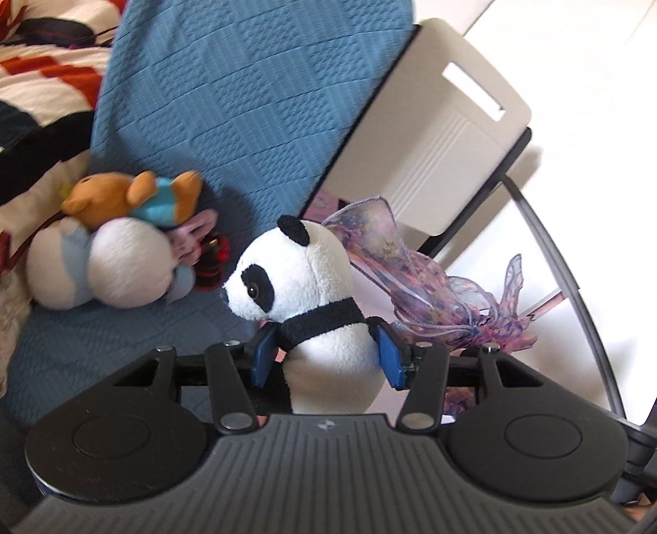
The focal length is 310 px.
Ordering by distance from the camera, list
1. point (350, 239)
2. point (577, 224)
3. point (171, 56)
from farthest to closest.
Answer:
point (577, 224) > point (171, 56) > point (350, 239)

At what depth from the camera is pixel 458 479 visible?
4.3 cm

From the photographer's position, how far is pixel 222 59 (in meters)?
0.310

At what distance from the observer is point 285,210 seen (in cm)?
46.0

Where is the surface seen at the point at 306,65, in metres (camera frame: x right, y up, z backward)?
(-0.028, 0.242, -0.323)

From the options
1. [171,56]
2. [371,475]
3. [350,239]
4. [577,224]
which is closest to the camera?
[371,475]

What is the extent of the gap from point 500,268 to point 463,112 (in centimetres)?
32.4

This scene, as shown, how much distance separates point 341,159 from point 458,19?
3.494 feet

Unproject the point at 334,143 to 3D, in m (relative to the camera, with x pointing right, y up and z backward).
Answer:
(0.007, 0.160, -0.393)

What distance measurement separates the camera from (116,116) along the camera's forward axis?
32.9 centimetres

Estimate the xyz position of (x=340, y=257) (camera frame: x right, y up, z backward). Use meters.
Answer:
(0.005, 0.003, -0.144)

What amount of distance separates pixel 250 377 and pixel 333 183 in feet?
1.382

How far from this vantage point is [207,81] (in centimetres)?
32.8

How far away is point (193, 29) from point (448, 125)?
39.8cm

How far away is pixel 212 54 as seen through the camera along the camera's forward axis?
11.90 inches

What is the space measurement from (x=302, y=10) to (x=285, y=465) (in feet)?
1.338

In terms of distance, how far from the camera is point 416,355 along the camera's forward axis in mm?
107

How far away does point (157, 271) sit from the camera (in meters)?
0.365

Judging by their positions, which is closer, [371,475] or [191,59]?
[371,475]

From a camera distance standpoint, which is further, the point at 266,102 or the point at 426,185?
the point at 426,185

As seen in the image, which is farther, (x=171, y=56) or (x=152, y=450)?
(x=171, y=56)

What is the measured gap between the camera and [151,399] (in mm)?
62

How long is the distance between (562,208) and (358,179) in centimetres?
44.3
